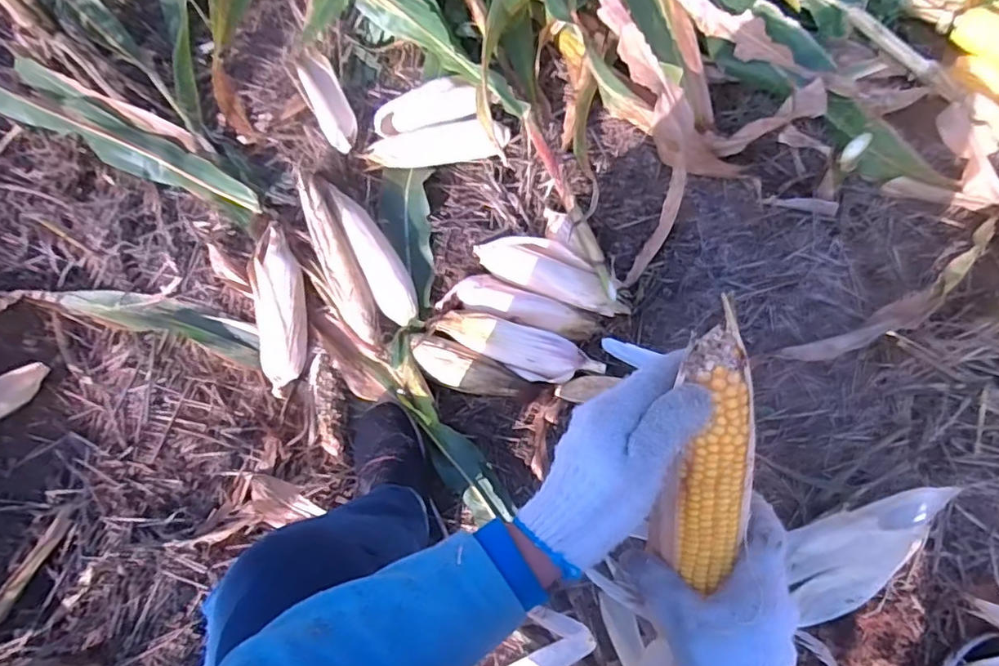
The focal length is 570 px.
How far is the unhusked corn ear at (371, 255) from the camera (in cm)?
87.4
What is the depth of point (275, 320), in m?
0.82
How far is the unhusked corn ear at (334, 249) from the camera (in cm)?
85.0
